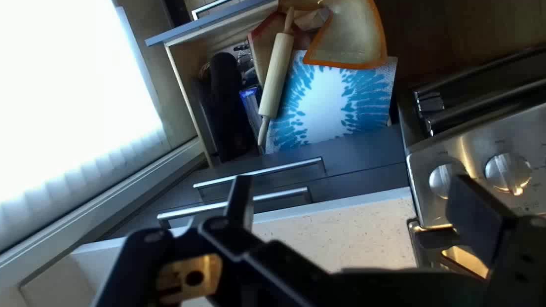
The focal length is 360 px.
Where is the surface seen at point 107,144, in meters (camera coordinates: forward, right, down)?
(1.066, -0.482, -0.025)

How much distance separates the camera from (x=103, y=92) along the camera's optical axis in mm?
1093

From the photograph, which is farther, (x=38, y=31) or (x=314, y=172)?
(x=38, y=31)

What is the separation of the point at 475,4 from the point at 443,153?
3.069 feet

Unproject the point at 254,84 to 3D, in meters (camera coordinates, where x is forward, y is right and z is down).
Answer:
(1.238, -0.063, -0.236)

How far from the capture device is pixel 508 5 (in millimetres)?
1134

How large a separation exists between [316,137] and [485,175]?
2.207ft

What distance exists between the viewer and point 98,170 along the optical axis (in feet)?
3.357

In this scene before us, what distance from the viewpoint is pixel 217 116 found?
1.209 m

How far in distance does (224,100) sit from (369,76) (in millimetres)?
474

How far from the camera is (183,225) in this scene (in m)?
0.749

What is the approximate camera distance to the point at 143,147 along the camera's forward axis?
1.197 m

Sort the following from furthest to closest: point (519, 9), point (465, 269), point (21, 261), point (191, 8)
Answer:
point (191, 8) → point (519, 9) → point (21, 261) → point (465, 269)

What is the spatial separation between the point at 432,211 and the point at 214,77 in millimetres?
915

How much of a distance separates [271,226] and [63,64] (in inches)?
30.48

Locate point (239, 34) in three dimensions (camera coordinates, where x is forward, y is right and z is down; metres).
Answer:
(1.255, -0.117, -0.412)

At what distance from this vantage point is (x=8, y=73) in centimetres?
85.4

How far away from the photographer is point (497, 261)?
0.296 feet

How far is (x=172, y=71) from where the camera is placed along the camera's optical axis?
1344 mm

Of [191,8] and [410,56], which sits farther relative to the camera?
[191,8]

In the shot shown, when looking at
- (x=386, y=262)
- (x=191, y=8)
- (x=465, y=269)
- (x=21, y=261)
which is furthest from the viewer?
(x=191, y=8)

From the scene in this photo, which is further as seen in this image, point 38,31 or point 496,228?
point 38,31

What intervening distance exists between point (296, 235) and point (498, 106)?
1.172 ft
